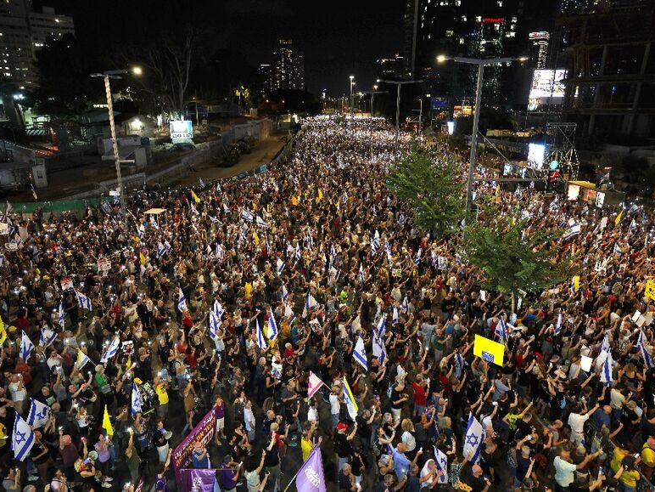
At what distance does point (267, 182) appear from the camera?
31.4 meters

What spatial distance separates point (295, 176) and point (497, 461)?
2699 centimetres

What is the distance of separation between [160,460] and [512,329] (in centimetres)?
835

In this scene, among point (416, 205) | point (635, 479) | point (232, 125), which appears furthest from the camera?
point (232, 125)

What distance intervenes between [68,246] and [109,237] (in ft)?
5.53

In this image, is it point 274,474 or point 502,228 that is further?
point 502,228

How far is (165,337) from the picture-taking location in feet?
37.0

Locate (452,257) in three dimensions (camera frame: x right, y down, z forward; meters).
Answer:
(4.54, 0.43, 17.08)

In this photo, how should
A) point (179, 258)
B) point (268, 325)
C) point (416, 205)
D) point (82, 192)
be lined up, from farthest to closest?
point (82, 192) → point (416, 205) → point (179, 258) → point (268, 325)

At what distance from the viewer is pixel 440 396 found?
891 cm

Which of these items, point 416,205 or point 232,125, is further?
point 232,125

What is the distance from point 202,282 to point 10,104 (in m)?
60.6

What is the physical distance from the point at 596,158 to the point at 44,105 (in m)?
57.5

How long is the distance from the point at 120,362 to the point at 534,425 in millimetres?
8917

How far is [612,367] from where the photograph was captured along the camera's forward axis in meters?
9.78

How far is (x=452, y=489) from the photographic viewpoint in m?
8.17

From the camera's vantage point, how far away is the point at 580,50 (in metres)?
51.0

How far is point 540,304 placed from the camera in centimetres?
1280

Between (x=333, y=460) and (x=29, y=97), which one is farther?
(x=29, y=97)

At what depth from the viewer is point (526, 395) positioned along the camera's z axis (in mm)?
10464

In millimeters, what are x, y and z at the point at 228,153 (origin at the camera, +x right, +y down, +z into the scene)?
(-11192, -10463, 52874)

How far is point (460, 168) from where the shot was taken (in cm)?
2865

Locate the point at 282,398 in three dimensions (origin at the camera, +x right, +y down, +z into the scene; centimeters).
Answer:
(-89, 303, 929)
